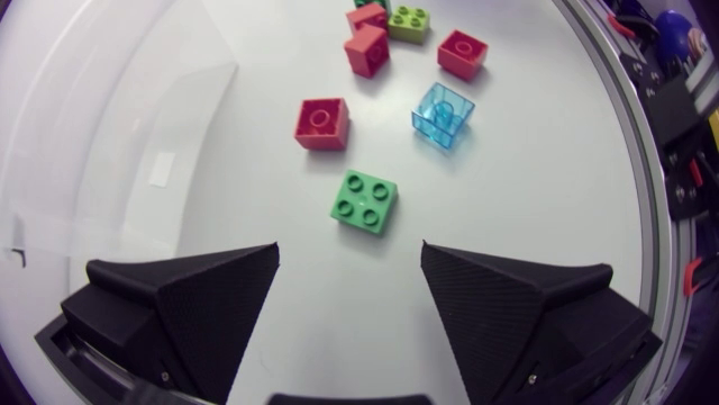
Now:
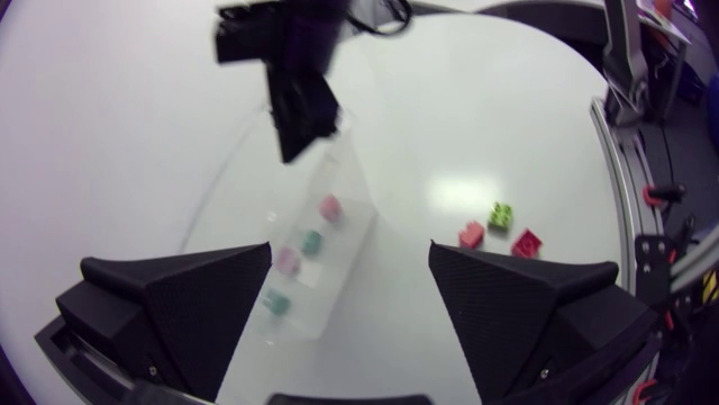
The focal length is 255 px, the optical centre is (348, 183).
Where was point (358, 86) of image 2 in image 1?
out of view
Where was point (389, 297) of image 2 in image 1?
[254, 167]
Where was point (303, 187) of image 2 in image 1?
[167, 79]
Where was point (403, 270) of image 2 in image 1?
[272, 123]
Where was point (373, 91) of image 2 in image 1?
out of view
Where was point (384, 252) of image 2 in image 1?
[246, 108]
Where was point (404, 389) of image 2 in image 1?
[307, 328]
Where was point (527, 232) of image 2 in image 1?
[458, 35]
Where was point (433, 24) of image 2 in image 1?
out of view
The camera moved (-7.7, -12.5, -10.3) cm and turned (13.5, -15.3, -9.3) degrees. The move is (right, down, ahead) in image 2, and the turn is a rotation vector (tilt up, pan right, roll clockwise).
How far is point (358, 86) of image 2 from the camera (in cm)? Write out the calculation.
Match in image 1: out of view, so can't triangulate
Depth by eye ≈ 63.4 cm
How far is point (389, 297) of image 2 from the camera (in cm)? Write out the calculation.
Match in image 1: (254, 167)
Lens distortion: too large to triangulate
Depth by eye ≈ 31.4 cm
